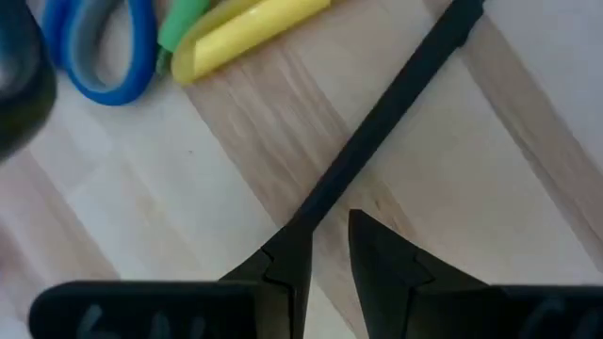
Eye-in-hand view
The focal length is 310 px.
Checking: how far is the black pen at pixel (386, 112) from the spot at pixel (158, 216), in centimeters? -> About 10.8 centimeters apart.
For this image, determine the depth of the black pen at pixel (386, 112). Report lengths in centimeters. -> It's 10.5 centimeters away.
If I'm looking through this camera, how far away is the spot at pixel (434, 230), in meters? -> I'd say 0.113 meters.
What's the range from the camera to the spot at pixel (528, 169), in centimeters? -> Its depth is about 10.3 centimeters.
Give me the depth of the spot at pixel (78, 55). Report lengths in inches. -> Close to 4.8 inches.
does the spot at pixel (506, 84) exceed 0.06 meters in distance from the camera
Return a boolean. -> true
